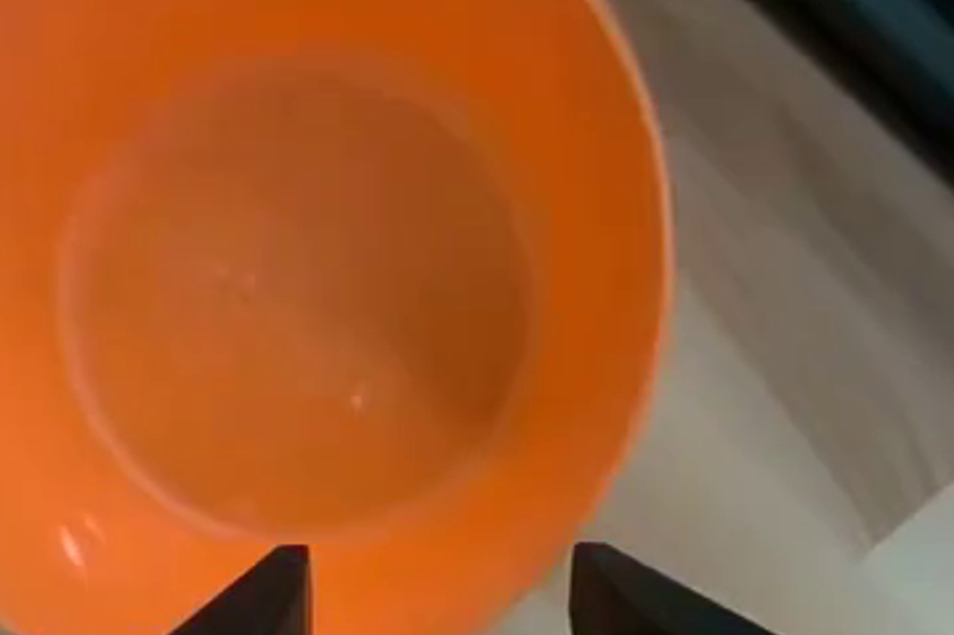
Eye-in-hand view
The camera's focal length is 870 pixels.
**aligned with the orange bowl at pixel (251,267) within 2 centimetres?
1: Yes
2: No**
2

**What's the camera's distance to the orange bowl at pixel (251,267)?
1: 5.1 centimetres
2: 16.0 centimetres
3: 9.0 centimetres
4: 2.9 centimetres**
2

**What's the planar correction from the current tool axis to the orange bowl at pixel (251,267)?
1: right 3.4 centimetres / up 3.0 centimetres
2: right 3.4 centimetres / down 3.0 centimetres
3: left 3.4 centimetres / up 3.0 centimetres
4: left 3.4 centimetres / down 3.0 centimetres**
3

